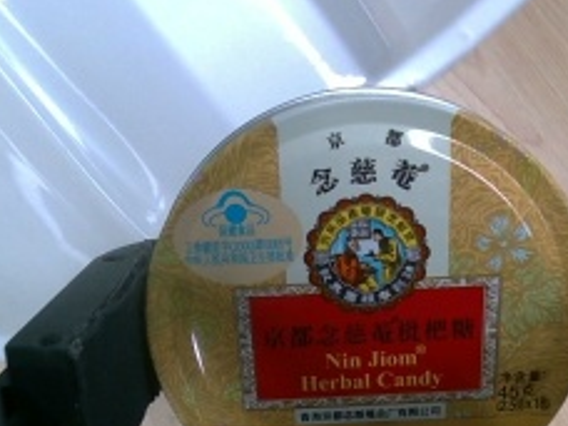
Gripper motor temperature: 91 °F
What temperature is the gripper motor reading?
The gripper motor is reading 91 °F.

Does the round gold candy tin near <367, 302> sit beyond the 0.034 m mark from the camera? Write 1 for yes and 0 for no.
1

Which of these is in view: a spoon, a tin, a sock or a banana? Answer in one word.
Tin

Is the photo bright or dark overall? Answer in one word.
Bright

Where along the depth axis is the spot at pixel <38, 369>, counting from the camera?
Roughly 0.065 m

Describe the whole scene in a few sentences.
A round gold tin of Nin Jiom Herbal Candy, with a red label and Chinese writing, fills much of the view. A black gripper part is at the left edge, next to the tin. Behind it are a shiny white surface and some light wood.

